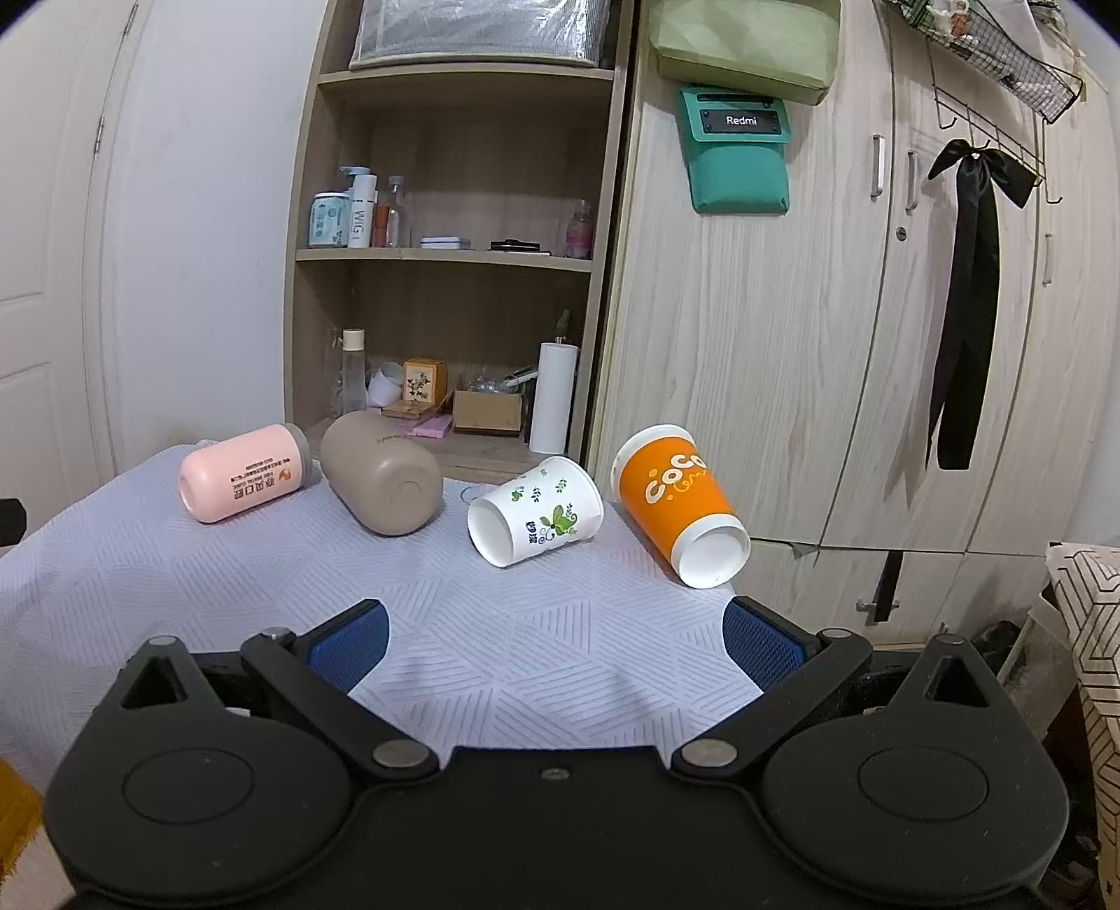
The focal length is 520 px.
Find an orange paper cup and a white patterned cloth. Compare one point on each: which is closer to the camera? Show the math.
Orange paper cup: pixel (659, 475), depth: about 40.9 cm
White patterned cloth: pixel (581, 646), depth: about 29.9 cm
Comparison: 29.9 < 40.9
Closer: white patterned cloth
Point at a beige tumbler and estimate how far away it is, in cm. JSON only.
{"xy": [386, 478], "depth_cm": 35.8}
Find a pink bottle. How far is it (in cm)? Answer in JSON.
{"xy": [243, 472], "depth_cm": 36.1}
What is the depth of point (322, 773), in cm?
4.9
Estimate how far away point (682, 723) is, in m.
0.244
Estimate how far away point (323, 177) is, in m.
0.691
